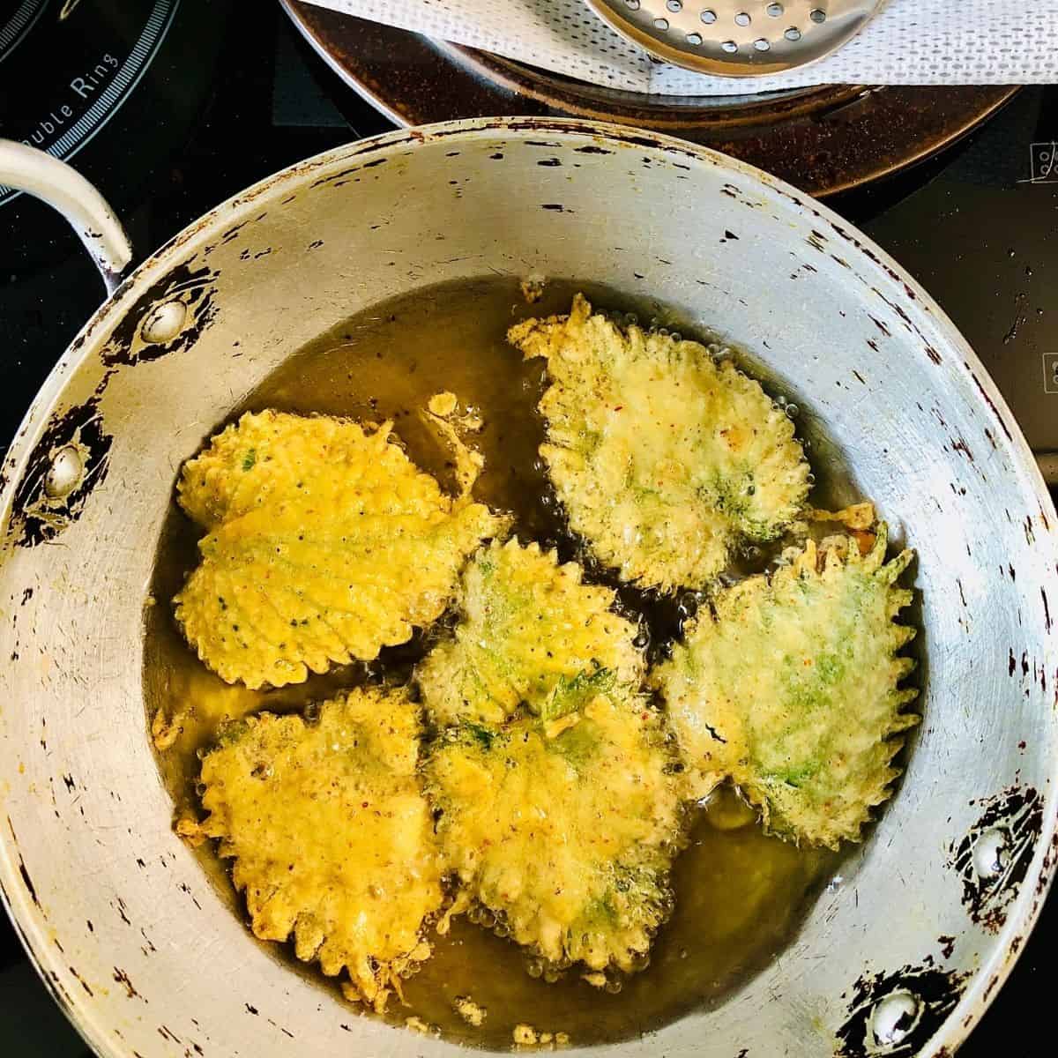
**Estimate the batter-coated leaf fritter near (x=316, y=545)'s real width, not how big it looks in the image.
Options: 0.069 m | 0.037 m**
0.069 m

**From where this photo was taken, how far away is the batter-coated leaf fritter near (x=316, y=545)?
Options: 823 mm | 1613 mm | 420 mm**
420 mm

